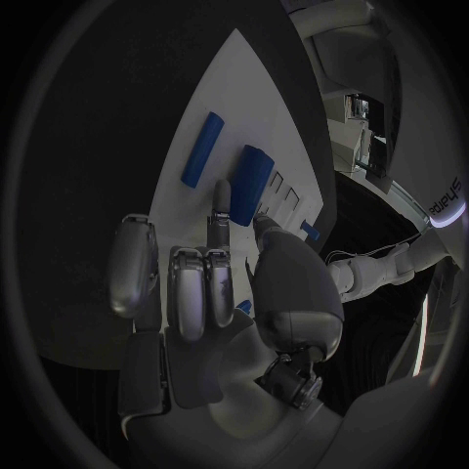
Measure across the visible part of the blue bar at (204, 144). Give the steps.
Real size: about 5.0 cm
Opposite edges: (187, 184), (217, 115)
Size in the image = sqrt((217 - 187)^2 + (184 - 115)^2) = 75 px
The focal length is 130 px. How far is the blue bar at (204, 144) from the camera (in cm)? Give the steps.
Depth = focal length * real size / size in the image = 130 * 5.0 / 75 = 8.7 cm
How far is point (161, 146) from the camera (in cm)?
8.8
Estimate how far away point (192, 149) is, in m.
0.094
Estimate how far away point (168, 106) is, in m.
0.077
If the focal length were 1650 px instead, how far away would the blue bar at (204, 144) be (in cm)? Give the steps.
Depth = focal length * real size / size in the image = 1650 * 5.0 / 75 = 110.0 cm
